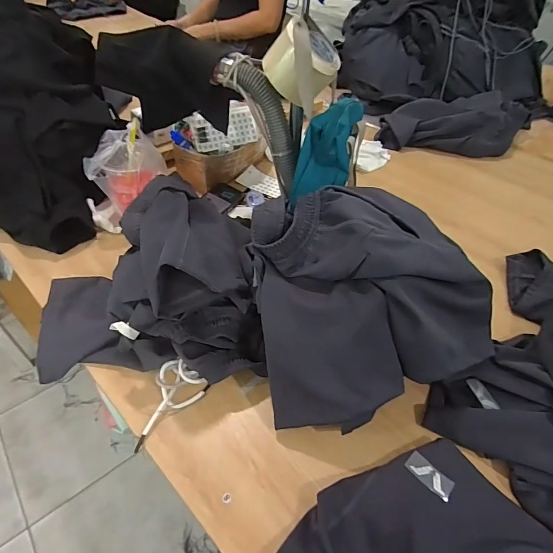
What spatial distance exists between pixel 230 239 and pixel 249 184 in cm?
41.0

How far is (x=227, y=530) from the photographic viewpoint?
1.432 ft

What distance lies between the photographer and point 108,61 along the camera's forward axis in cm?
56.1

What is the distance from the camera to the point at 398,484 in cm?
44.5

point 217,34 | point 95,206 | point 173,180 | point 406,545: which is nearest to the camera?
point 406,545

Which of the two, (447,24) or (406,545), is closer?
(406,545)

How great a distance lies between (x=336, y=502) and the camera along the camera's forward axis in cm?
43.6

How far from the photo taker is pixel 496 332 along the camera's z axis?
25.28 inches

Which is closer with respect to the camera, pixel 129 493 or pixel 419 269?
pixel 419 269

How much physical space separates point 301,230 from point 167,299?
0.20 metres

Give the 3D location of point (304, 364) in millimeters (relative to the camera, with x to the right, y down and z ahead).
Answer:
(35, 110, 466)

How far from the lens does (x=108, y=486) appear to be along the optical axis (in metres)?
1.12

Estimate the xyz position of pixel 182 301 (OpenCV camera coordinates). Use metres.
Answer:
(-0.124, 0.033, 0.493)

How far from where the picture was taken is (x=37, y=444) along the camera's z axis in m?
1.22

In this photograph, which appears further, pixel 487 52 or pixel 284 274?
pixel 487 52

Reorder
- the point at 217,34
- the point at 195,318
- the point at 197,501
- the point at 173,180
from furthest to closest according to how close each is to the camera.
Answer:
the point at 217,34
the point at 173,180
the point at 195,318
the point at 197,501

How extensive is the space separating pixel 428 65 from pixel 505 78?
256mm

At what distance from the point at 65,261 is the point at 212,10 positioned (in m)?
1.34

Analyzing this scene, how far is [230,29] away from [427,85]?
30.03 inches

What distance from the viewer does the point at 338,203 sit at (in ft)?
1.56

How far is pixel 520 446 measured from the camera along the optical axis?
476mm

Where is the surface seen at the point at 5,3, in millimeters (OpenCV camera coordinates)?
(-548, -551, 755)

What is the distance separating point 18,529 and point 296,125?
1306mm
